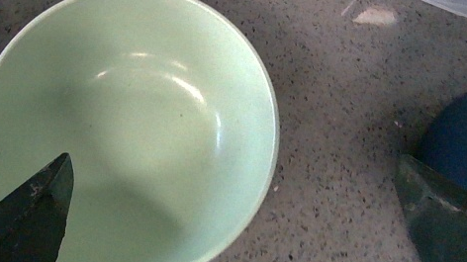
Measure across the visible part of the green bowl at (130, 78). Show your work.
Real size ≈ 13.1 cm
Edges: (23, 28), (234, 239)
Size in pixels = √((234 - 23)² + (239 - 28)²) = 298 px
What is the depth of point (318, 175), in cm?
22.7
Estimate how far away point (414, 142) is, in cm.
23.5
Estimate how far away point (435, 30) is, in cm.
25.7
